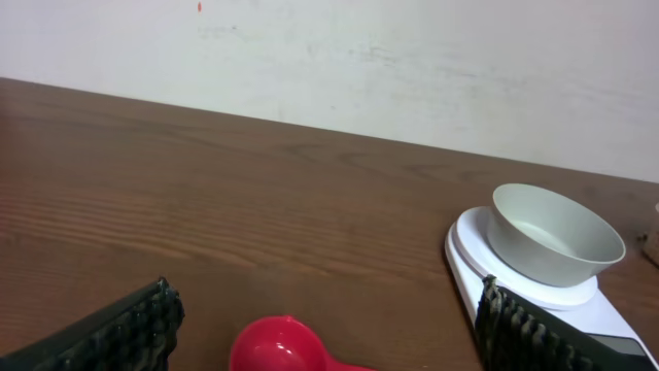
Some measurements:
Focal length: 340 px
[INFO] the scoop near (278, 345) up/down from approach axis (gripper frame): down 5.3 inches
[INFO] the scale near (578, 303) up/down from approach axis (gripper frame): down 6.4 inches
[INFO] forward reach from fingertips to the bowl near (552, 238): 9.2 inches
